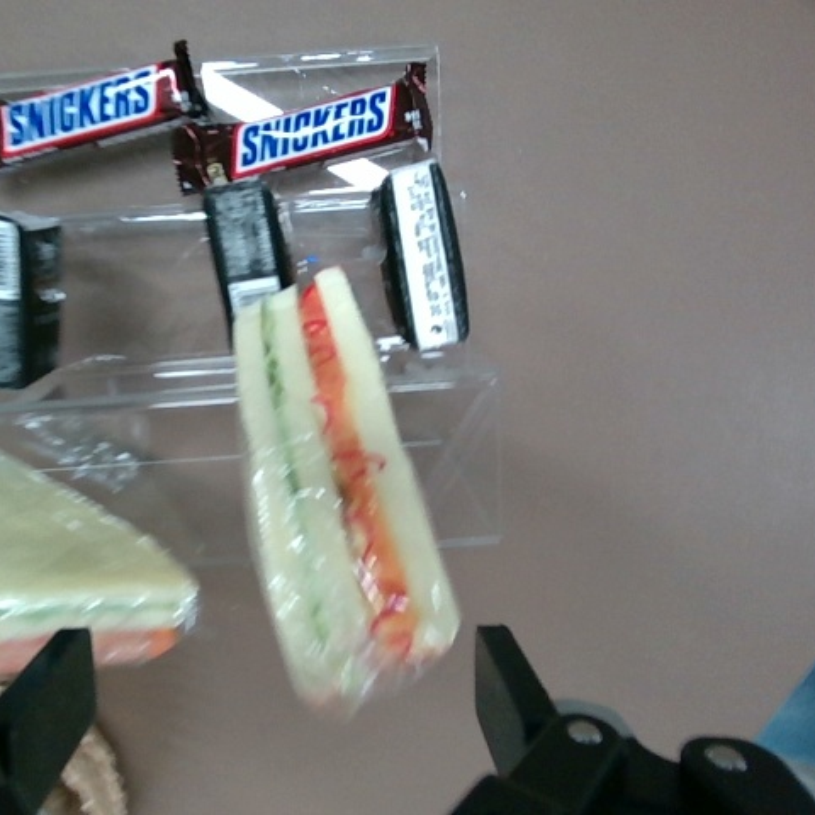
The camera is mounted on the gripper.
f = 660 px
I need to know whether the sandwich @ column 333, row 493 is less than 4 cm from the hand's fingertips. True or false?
False.

